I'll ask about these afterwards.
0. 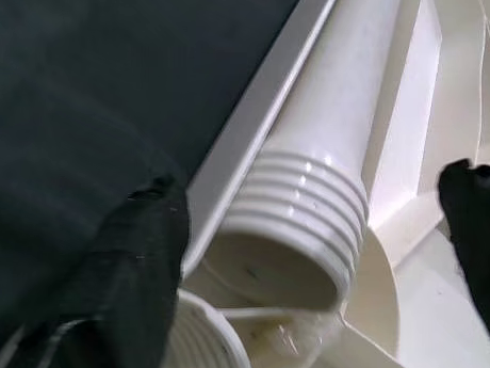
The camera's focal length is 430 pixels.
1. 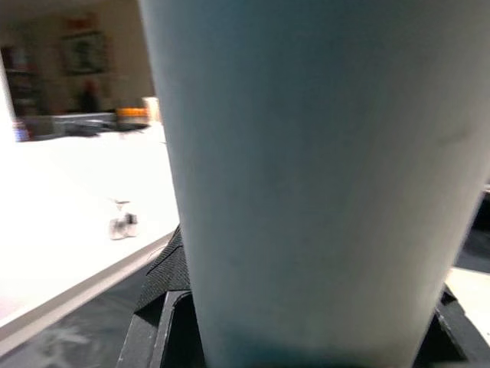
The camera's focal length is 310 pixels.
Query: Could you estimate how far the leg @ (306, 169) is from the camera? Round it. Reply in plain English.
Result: Seen from the camera, the leg @ (306, 169) lies at a depth of 4 centimetres.
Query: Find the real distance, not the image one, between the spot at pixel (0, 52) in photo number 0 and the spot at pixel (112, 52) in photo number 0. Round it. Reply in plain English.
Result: In the real scene, the spot at pixel (0, 52) in photo number 0 and the spot at pixel (112, 52) in photo number 0 are separated by 4 centimetres, point to point.
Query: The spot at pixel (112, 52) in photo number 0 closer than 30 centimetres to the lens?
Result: Yes
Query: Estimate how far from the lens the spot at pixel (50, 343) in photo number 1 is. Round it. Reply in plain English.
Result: The distance between the lens and the spot at pixel (50, 343) in photo number 1 is 46 centimetres.
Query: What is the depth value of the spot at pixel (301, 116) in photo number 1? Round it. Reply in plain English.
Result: The estimated depth of the spot at pixel (301, 116) in photo number 1 from the camera is 4 centimetres.
